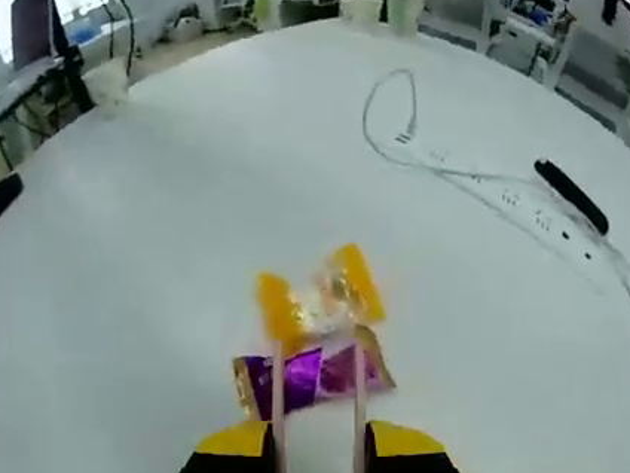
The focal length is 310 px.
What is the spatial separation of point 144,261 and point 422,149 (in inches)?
15.70

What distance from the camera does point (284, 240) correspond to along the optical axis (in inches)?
13.16

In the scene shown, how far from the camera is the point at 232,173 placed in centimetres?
45.3

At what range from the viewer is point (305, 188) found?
0.39 metres

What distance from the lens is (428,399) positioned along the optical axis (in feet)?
0.62

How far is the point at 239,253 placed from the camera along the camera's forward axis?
0.34m

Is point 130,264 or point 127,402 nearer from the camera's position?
point 127,402

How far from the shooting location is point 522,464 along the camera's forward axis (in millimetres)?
129

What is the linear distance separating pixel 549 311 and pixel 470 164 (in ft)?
0.72

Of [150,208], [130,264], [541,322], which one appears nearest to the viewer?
[541,322]

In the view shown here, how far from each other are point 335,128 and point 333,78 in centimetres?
26.6

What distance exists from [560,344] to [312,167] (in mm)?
359

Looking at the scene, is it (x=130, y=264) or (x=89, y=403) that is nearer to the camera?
(x=89, y=403)

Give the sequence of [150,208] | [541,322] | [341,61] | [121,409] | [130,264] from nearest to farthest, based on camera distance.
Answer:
[541,322], [121,409], [130,264], [150,208], [341,61]

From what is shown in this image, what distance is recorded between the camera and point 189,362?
25.2 cm

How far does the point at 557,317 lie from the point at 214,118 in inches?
23.54

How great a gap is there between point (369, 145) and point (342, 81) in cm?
32.8

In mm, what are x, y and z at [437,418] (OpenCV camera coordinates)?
(84, 122, 176)

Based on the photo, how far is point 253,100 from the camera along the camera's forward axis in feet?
1.92

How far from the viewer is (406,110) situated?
0.51m

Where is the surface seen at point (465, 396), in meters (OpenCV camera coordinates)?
(0.107, 0.109, 0.182)

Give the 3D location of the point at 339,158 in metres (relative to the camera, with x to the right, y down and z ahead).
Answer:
(0.034, -0.109, 0.428)
